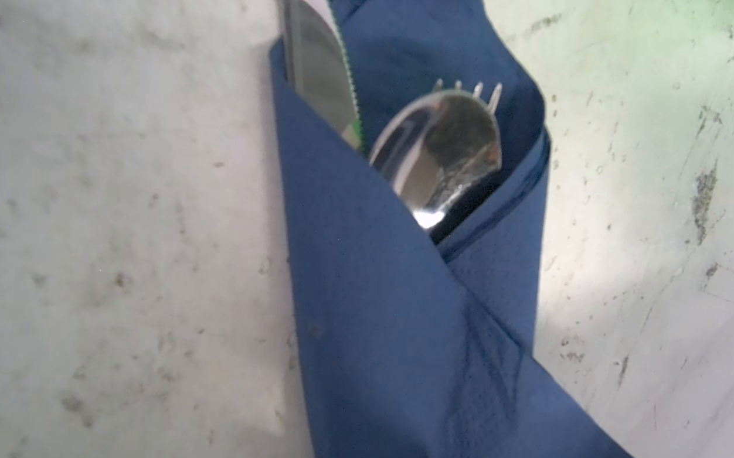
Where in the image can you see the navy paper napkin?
(405, 321)

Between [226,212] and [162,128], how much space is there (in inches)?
0.66

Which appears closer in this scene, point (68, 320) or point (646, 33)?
point (68, 320)

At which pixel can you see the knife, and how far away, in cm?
(313, 47), 8.0 cm

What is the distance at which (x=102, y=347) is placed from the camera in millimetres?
71

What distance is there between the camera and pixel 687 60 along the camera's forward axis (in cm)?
13.8

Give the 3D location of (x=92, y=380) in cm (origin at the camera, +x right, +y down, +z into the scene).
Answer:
(-4.9, 2.6, 7.0)

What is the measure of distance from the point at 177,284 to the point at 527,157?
0.276 feet

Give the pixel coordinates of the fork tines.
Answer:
(496,98)

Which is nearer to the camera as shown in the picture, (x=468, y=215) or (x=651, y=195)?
(x=468, y=215)

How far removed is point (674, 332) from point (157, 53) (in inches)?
7.77

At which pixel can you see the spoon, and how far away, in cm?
(440, 157), 9.1 cm

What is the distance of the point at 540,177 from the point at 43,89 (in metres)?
0.102

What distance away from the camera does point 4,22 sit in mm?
63

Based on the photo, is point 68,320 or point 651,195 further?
point 651,195

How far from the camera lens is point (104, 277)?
7.0 centimetres

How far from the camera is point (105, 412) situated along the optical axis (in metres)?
0.072

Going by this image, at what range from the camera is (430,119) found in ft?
0.295

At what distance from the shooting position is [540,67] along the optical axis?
109 mm

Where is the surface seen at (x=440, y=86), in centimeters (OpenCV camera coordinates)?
(1.7, -3.0, 9.3)

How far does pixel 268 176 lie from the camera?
0.081 m
